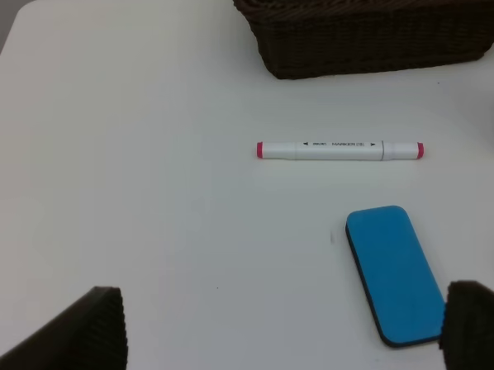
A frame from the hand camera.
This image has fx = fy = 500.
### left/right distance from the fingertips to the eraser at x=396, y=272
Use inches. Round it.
right 4 in

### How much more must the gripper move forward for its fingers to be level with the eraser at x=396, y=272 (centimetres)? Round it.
approximately 21 cm

